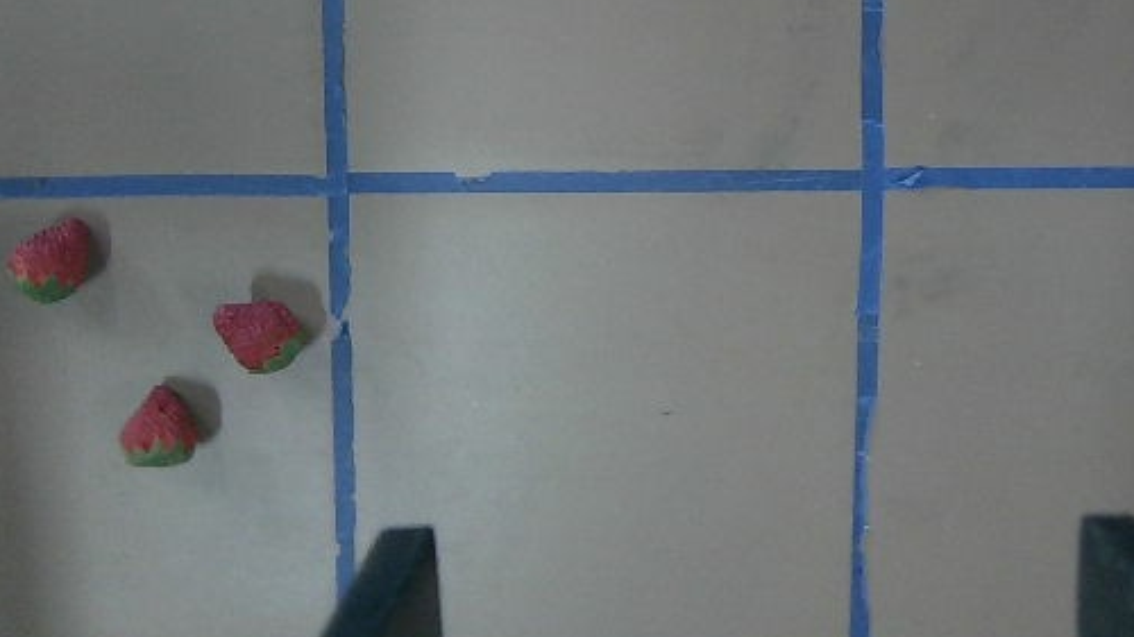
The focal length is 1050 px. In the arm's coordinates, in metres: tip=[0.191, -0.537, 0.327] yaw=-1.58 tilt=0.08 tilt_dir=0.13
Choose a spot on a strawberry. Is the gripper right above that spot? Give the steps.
Strawberry: at (51, 259)
Spot straight below the gripper: (715, 277)
Error right in the image ≈ -0.295 m
Error up in the image ≈ 0.015 m
Image right, in the arm's axes = (cos(yaw), sin(yaw)) = (cos(-1.58), sin(-1.58)) = (-0.009, -1.000)
Image up, in the arm's axes = (-sin(yaw), cos(yaw)) = (1.000, -0.009)
Move = error right × image right + error up × image up = -0.295 × (-0.009, -1.000) + 0.015 × (1.000, -0.009) = (0.018, 0.295) m
Goal = tip + move = (0.191, -0.537) + (0.018, 0.295) = (0.209, -0.242) m
Distance to move = √(0.018² + 0.295²) = 0.296 m
Lined up (within 0.02 m)? 0.296 ≥ 0.02, so no
